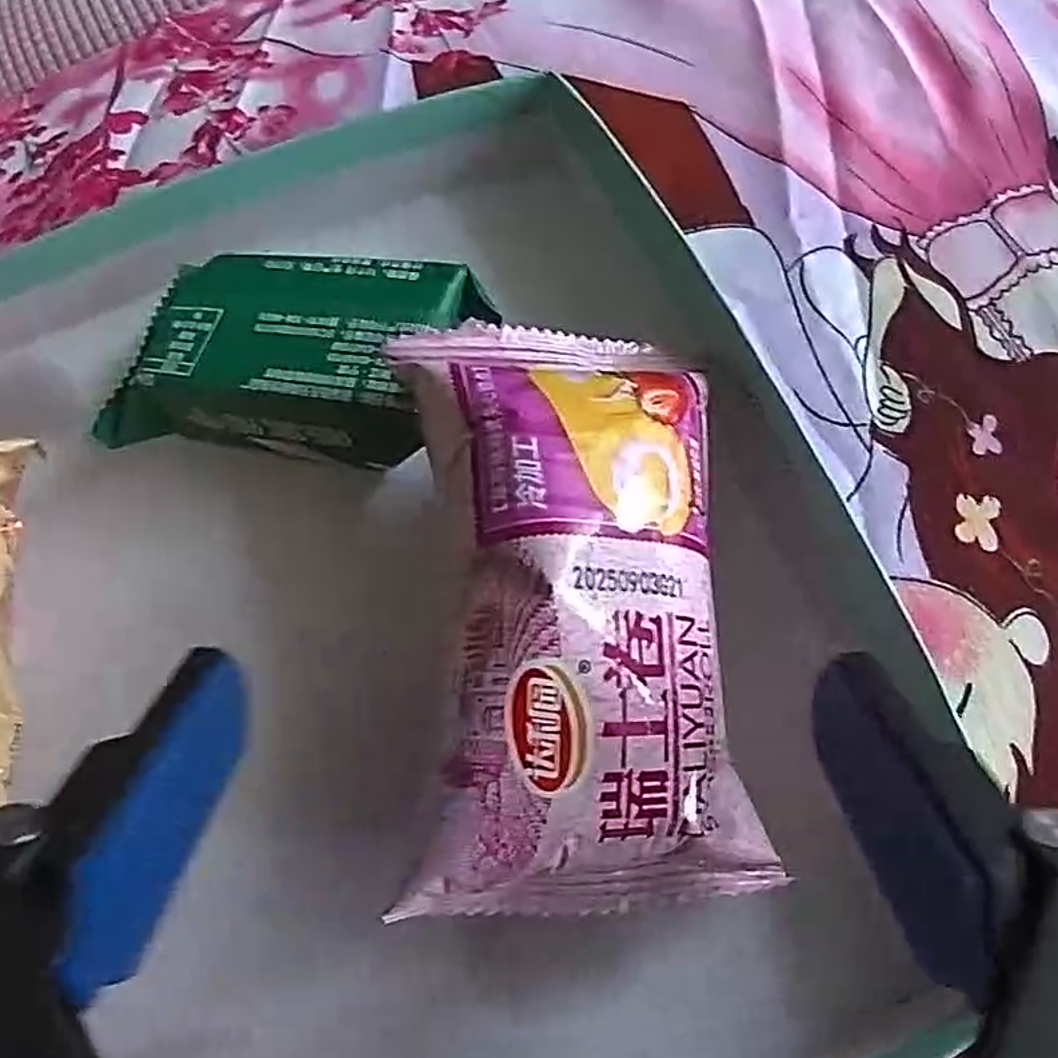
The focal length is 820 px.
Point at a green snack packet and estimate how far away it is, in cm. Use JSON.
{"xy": [259, 348], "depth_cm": 16.3}
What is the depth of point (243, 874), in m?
0.13
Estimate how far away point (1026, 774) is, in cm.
13.1
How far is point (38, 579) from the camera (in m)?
0.17
